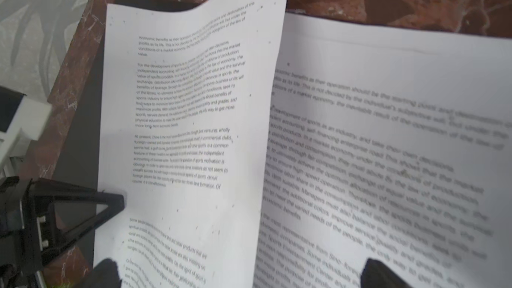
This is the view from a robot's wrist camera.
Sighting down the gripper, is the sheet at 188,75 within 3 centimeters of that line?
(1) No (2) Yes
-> (1) No
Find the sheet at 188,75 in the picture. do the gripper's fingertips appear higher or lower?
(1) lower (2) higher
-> (1) lower
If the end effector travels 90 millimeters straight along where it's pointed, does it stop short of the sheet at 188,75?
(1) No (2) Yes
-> (2) Yes
